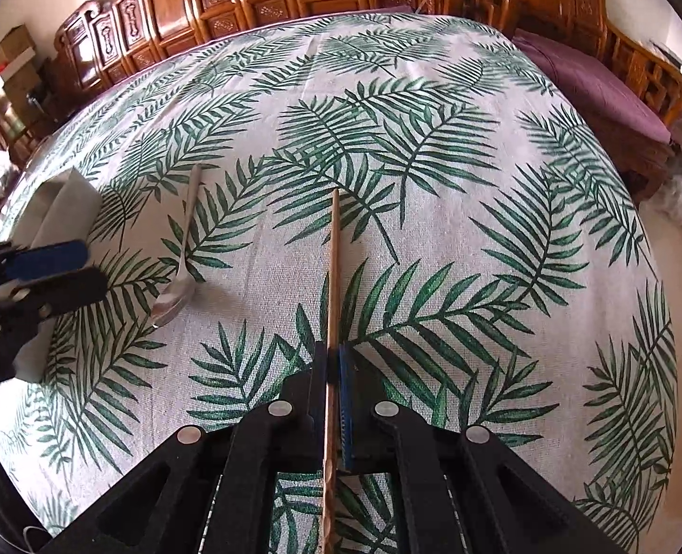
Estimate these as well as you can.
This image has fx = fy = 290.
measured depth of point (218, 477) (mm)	63
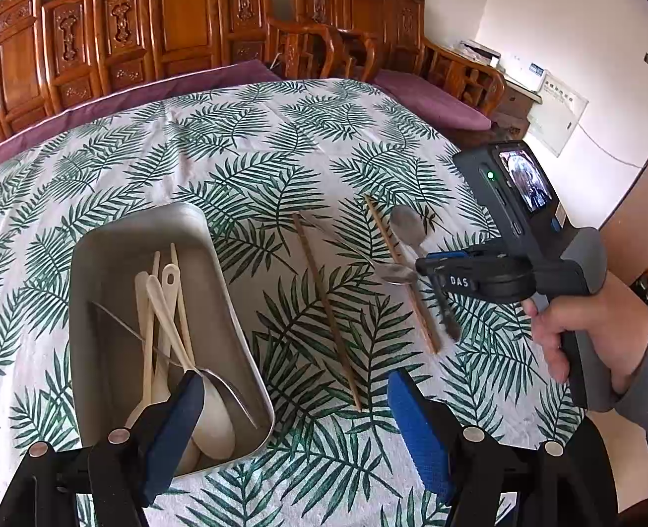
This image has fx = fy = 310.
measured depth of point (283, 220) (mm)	322
